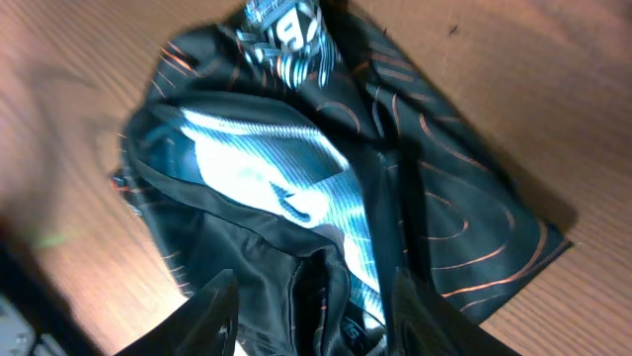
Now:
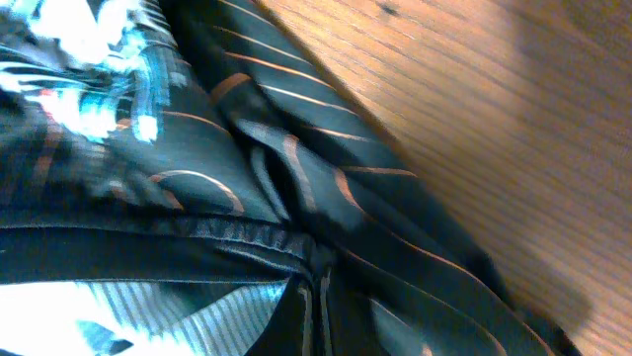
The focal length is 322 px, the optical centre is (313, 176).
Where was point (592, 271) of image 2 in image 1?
[578, 190]
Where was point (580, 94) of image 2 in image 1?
[570, 79]
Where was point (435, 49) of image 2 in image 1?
[481, 53]
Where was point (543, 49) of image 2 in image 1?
[547, 53]
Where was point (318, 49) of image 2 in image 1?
[409, 53]
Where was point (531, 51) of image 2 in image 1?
[540, 54]
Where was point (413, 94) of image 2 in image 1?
[465, 79]
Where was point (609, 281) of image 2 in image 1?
[590, 197]
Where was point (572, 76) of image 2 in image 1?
[565, 69]
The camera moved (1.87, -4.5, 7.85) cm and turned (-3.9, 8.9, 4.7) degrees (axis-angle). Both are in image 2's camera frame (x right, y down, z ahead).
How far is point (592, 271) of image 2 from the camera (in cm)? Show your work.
Match in image 1: (578, 190)
Lens distortion: small
Without the rotation = (578, 190) rotated by (3.9, -8.9, -4.7) degrees = (503, 150)
Shift in y = 150 − 271 = -121 px
Pixels from centre = 150 − 176 = -26 px
Depth = (focal length × move down − pixels from centre × move ahead) ÷ shift = (322 × (-4.5) − (-26) × 7.85) ÷ (-121) = (-1449 − (-204.1)) ÷ (-121) = -1244.9 ÷ (-121) = 10.3 cm
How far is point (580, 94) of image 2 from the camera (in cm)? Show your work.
Match in image 1: (570, 79)
Lens distortion: small
Without the rotation = (570, 79) rotated by (3.9, -8.9, -4.7) degrees = (493, 48)
Shift in x = 493 − 580 = -87 px
Pixels from centre = 493 − 313 = 180 px
Depth = (focal length × move right − pixels from centre × move ahead) ÷ shift = (322 × 1.87 − 180 × 7.85) ÷ (-87) = (602.14 − 1413) ÷ (-87) = -810.86 ÷ (-87) = 9.3 cm
